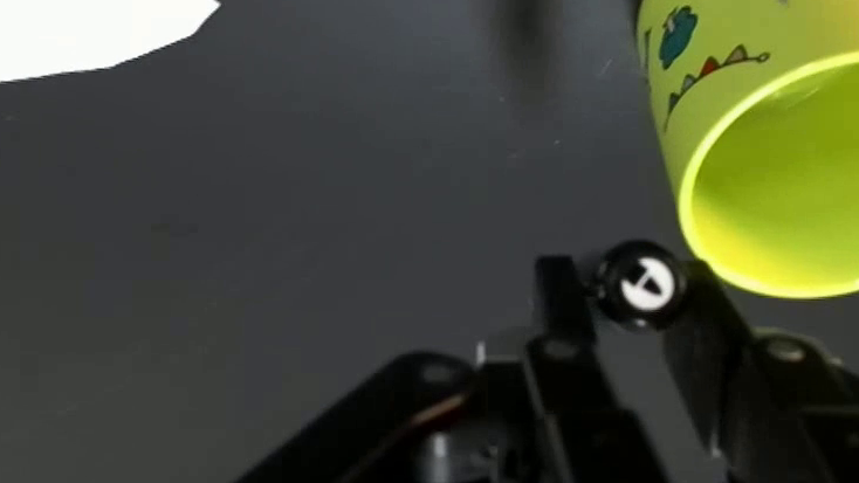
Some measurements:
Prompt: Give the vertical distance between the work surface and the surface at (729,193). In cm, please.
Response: 5.6

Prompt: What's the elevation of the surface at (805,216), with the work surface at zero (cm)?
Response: 6.9

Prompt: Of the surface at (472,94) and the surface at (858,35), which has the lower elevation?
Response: surface at (472,94)

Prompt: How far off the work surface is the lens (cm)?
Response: 28.0

